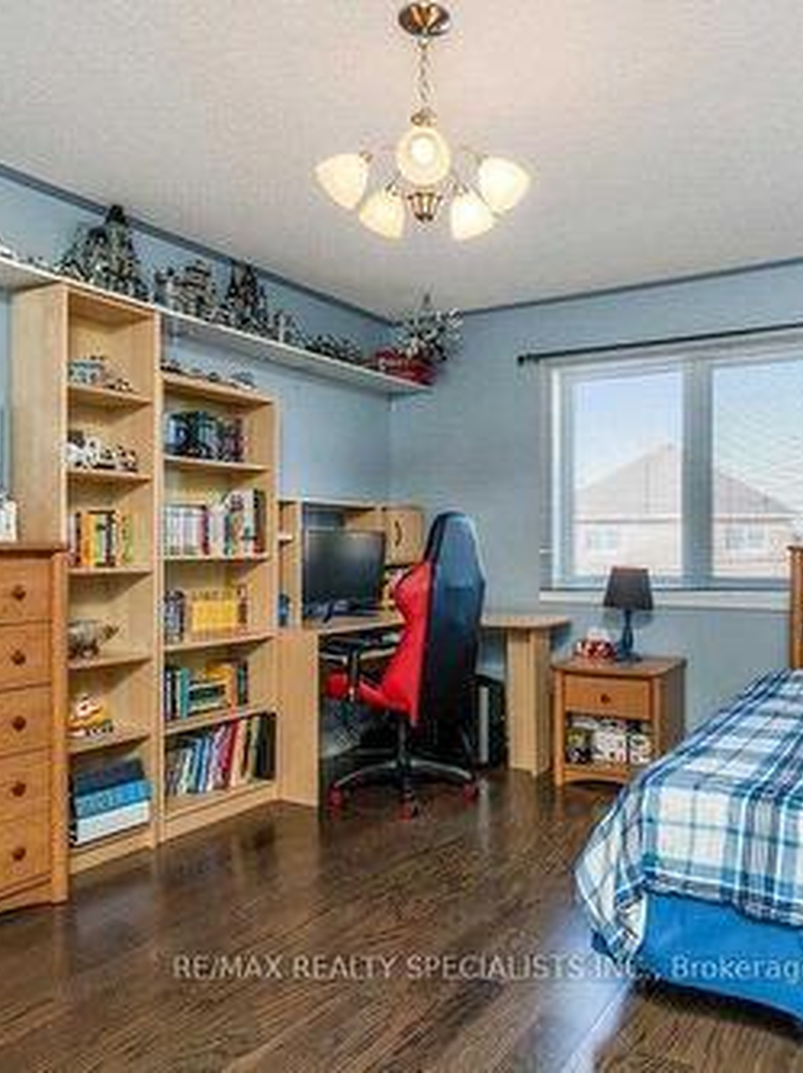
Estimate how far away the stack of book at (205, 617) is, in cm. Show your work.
Edges: (163, 616), (248, 611)
Physical size ~ 37.6 cm
Size in the image = sqrt((248 - 163)**2 + (616 - 611)**2) = 85 px
Focal length ~ 800 px
Distance = focal length * physical size / size in the image = 800 * 37.6 / 85 = 353.9 cm
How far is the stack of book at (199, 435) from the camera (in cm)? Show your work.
Edges: (165, 431), (244, 438)
Physical size ~ 34.0 cm
Size in the image = sqrt((244 - 165)**2 + (438 - 431)**2) = 79 px
Distance = focal length * physical size / size in the image = 800 * 34.0 / 79 = 344.3 cm
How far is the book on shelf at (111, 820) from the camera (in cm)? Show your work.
Edges: (71, 834), (150, 811)
Physical size ~ 30.0 cm
Size in the image = sqrt((150 - 71)**2 + (834 - 811)**2) = 82 px
Distance = focal length * physical size / size in the image = 800 * 30.0 / 82 = 292.7 cm
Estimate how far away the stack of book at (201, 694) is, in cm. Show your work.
Edges: (164, 693), (249, 686)
Physical size ~ 37.2 cm
Size in the image = sqrt((249 - 164)**2 + (693 - 686)**2) = 85 px
Distance = focal length * physical size / size in the image = 800 * 37.2 / 85 = 350.1 cm
